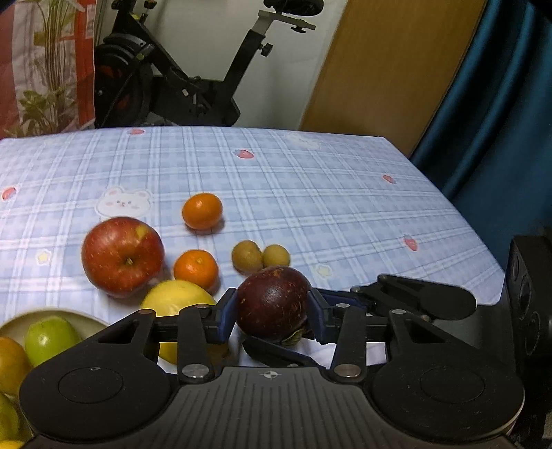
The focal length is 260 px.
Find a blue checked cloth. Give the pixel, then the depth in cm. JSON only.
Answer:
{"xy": [310, 193], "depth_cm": 34.3}

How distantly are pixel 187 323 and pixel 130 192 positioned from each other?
230 mm

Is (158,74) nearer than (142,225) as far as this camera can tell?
No

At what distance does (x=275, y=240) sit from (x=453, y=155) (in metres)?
0.590

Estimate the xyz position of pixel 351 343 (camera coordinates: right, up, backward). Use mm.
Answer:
(25, -35, -72)

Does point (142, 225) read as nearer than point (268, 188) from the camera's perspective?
Yes

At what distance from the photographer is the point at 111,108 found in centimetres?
91.7

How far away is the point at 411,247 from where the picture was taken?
327 mm

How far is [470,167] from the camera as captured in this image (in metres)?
0.489

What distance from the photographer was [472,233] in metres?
0.421

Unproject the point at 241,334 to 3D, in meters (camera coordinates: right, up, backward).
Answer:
(-0.024, -0.081, -0.192)

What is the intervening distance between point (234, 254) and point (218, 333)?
4.99 inches

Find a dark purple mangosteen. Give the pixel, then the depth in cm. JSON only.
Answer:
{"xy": [272, 304], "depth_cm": 14.7}

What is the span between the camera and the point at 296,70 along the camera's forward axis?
3.477 feet

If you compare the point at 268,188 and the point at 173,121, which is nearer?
the point at 268,188

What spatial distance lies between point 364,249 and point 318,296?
0.610ft

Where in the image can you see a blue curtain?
[500, 114]

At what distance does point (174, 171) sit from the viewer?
30.3 cm

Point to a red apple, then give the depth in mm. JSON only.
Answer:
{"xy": [122, 257], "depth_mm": 157}

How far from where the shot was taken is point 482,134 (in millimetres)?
433

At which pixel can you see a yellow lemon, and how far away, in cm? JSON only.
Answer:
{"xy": [176, 300], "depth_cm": 14.4}

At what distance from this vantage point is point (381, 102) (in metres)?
0.553

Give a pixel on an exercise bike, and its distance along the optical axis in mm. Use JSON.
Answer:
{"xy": [172, 79], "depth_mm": 706}
